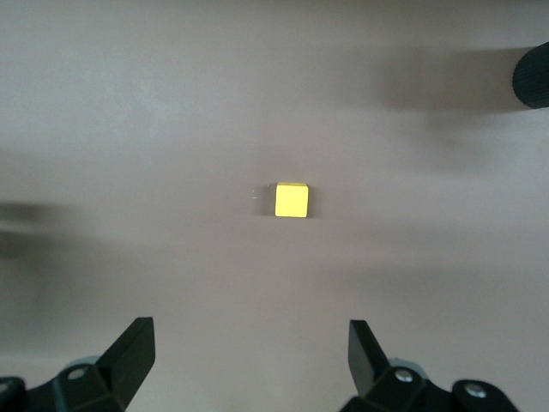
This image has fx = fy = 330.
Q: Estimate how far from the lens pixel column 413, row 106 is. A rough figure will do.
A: 0.54 meters or so.
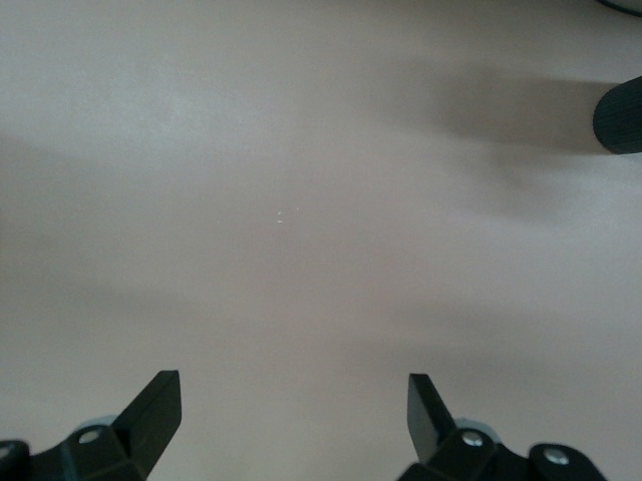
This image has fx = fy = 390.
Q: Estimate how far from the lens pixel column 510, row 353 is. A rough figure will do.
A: 0.58 meters or so.
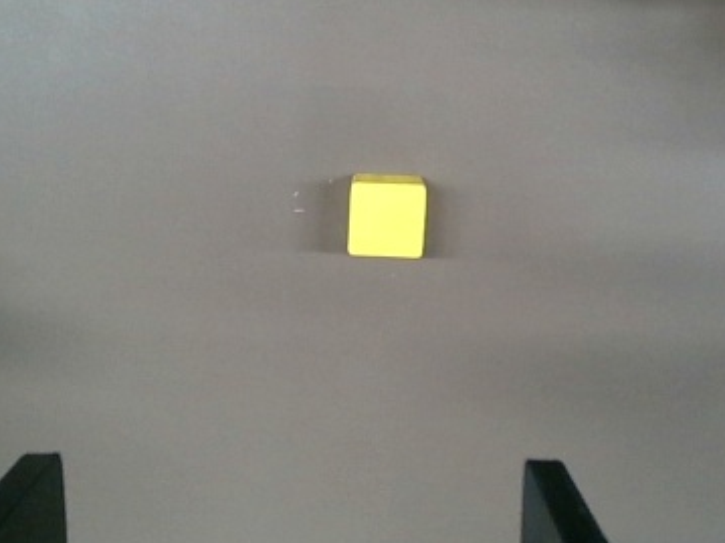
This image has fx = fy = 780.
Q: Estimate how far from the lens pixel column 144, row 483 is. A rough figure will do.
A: 0.62 meters or so.
